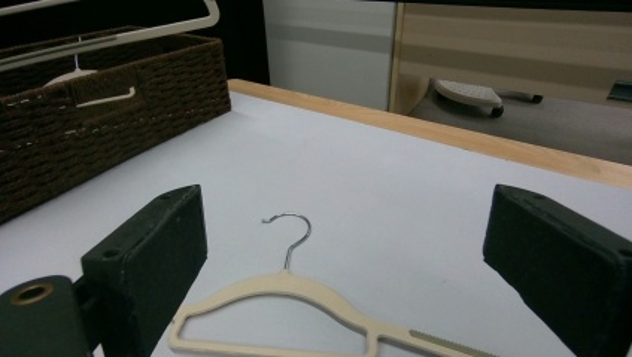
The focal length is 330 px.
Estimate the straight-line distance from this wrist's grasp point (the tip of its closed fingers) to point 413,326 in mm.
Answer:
178

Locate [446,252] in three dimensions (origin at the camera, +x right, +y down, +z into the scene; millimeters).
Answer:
(120, 68, 296)

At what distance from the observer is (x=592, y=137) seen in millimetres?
1538

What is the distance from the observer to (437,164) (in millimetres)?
407

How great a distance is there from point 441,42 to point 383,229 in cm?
125.7

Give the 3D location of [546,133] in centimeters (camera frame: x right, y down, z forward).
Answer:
(114.3, -22.3, 159.3)

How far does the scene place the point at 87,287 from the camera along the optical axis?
0.198 ft

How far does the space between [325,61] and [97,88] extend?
1.38m

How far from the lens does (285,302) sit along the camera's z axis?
0.858ft

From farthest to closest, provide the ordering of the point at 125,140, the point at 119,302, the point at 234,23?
the point at 234,23 > the point at 125,140 > the point at 119,302

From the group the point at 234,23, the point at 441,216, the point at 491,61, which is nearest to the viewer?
the point at 441,216

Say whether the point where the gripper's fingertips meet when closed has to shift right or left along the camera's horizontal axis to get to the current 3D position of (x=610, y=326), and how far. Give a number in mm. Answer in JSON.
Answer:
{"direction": "right", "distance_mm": 47}

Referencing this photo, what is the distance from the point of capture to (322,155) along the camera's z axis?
0.44 metres

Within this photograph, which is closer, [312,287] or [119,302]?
[119,302]

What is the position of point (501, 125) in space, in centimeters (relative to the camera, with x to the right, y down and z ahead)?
(96.3, -27.2, 166.9)

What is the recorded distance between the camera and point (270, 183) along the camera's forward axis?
394mm

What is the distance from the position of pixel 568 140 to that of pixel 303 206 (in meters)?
1.70

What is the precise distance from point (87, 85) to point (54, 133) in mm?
65

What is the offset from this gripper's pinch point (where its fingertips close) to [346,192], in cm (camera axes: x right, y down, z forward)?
(2.7, 1.0, 26.0)

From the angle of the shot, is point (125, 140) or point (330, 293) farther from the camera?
point (125, 140)

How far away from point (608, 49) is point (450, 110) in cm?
80.6

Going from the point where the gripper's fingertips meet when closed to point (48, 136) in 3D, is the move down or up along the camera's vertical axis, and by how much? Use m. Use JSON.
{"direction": "up", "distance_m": 0.054}

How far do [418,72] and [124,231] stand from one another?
154.9cm

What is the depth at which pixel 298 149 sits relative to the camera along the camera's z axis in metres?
0.45

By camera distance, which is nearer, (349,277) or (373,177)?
(349,277)

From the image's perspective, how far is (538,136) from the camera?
1.57 meters

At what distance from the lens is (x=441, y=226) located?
0.32 metres
